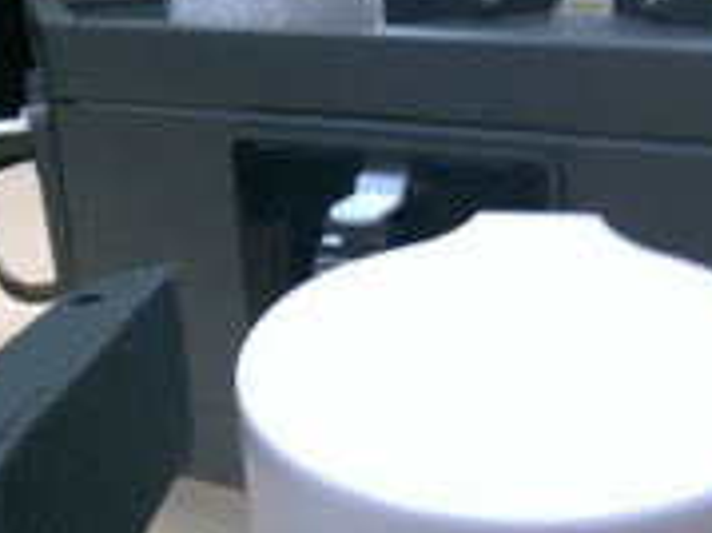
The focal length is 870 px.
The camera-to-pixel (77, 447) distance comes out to 7.9 cm.
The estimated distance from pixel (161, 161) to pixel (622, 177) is 12.1 cm.
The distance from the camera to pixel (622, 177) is 17.3 cm.
